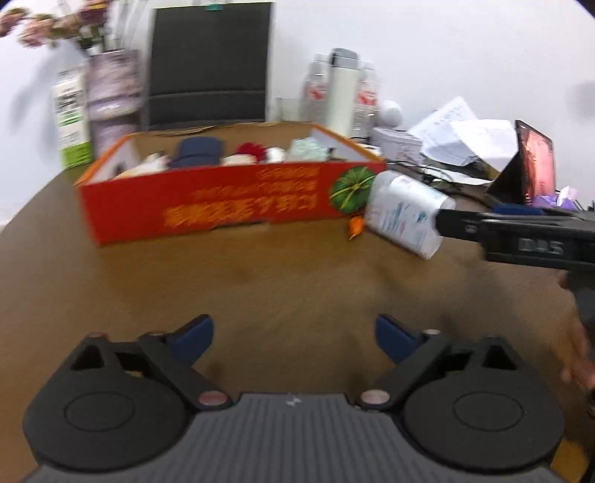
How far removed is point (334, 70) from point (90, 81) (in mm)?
508

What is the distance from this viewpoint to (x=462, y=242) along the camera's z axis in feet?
0.980

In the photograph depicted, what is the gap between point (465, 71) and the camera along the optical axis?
649 mm

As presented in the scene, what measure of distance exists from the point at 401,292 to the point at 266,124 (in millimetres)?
356

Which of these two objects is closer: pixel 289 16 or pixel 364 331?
pixel 364 331

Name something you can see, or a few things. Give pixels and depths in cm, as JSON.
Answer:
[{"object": "pack", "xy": [407, 215], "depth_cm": 25.2}]

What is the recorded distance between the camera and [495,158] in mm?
514

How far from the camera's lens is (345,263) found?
24.6 centimetres

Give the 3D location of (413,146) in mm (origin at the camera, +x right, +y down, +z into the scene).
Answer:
(252, -220, 529)

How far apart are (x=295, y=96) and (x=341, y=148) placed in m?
0.342

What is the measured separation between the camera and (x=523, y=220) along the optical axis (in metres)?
0.114

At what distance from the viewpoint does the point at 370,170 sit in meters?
0.285

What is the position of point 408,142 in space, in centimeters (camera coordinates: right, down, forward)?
(23.8, -22.4, 52.3)

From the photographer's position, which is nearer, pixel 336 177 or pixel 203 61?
pixel 336 177

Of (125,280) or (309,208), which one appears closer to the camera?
(125,280)

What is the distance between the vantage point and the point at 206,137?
0.374 metres

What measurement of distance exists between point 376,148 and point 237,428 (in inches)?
21.95

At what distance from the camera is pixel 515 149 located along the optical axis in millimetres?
549
